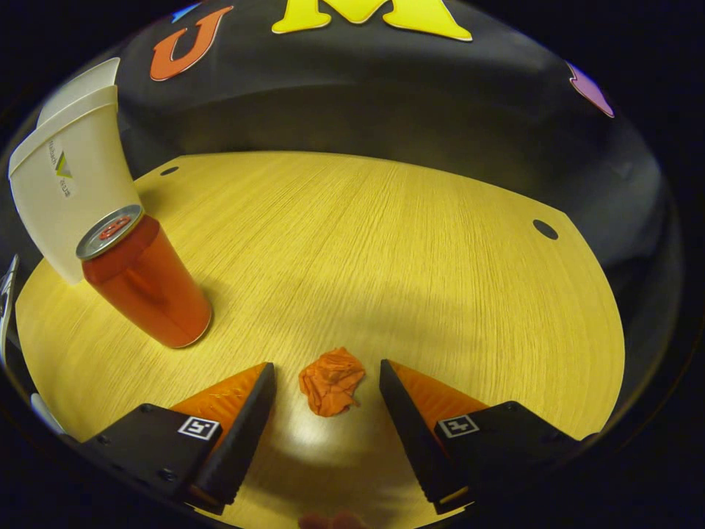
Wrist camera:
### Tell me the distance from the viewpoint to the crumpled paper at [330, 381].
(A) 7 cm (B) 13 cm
B

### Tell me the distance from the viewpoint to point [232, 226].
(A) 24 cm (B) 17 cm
A

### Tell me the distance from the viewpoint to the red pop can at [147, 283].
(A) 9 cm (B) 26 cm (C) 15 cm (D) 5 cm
A

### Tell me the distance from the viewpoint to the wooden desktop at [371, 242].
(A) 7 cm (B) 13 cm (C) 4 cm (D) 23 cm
D

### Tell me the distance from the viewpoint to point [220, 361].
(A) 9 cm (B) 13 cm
B

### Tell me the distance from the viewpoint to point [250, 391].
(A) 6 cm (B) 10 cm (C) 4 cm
B

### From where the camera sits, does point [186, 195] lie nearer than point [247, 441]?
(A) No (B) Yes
A

